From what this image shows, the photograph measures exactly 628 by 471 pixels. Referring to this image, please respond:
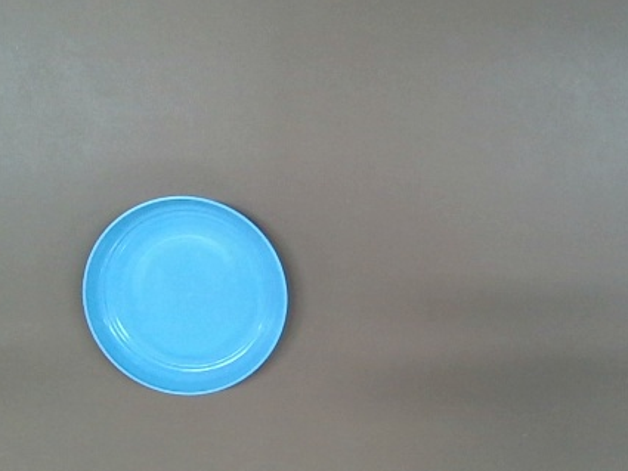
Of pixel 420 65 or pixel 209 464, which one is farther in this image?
pixel 209 464

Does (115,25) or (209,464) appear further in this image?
(209,464)

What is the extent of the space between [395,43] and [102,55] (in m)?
0.276

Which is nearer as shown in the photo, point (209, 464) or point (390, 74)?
point (390, 74)

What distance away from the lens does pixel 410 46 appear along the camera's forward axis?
1.819 ft

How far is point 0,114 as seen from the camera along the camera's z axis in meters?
0.553

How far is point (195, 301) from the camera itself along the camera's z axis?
1.869 feet

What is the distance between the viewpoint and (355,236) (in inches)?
22.49

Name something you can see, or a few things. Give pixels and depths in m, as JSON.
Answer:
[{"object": "light-blue plate", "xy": [186, 296], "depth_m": 0.569}]

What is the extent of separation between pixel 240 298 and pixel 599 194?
0.371 meters

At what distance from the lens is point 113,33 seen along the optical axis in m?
0.548

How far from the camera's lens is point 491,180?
56.8cm

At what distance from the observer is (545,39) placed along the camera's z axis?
556 millimetres

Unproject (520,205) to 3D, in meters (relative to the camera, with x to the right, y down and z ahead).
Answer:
(0.205, -0.029, 0.571)

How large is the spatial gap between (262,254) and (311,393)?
6.15 inches

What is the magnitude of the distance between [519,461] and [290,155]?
40.4 cm

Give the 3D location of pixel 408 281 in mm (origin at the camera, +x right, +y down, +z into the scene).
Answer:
(95, 47, 577)

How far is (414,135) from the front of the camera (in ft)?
1.846
